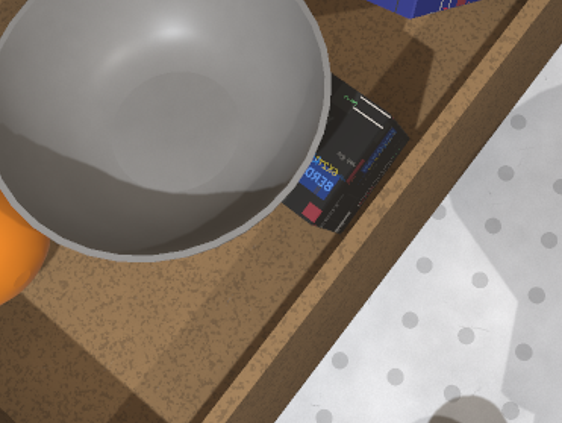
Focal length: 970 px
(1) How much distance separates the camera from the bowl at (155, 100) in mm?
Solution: 494 millimetres.
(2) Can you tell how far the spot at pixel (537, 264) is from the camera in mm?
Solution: 531 millimetres.
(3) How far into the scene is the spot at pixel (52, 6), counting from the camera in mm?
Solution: 470 millimetres.
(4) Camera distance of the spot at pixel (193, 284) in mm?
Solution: 557 millimetres.
